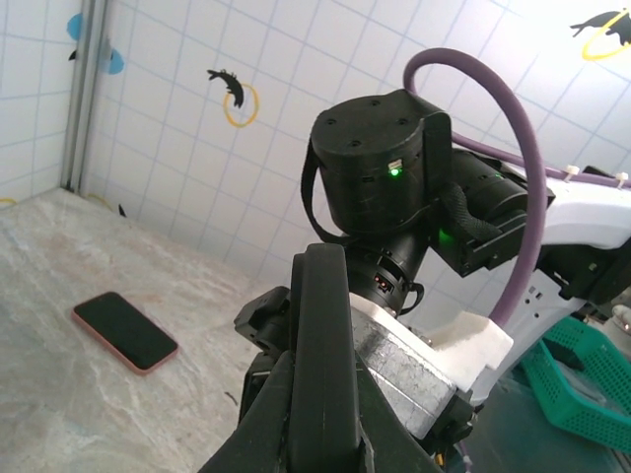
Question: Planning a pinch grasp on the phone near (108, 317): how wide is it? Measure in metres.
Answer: That'd be about 0.072 metres.

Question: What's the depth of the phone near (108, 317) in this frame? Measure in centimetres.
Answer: Estimated at 55.0 centimetres.

